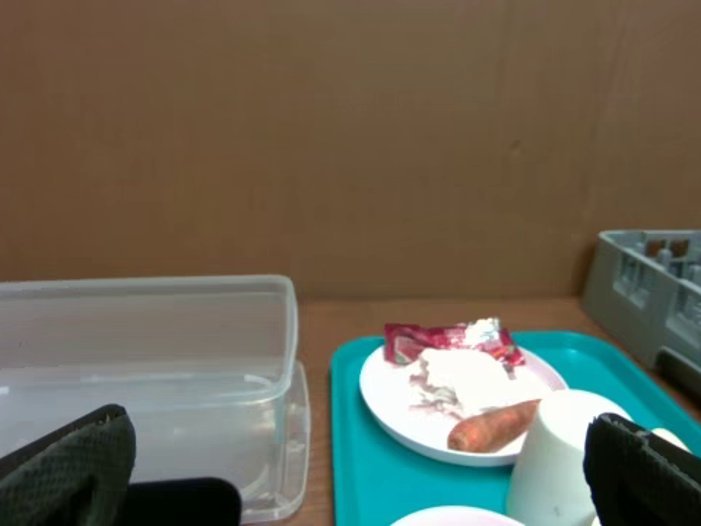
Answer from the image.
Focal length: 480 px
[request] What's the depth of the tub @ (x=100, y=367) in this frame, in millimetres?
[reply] 467
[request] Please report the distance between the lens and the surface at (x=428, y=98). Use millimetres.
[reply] 565
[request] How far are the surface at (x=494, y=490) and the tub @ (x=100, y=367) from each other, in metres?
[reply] 0.377
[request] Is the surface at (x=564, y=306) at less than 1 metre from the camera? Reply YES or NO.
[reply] YES
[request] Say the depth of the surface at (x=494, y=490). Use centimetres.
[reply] 34.0
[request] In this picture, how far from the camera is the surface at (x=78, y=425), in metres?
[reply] 0.081
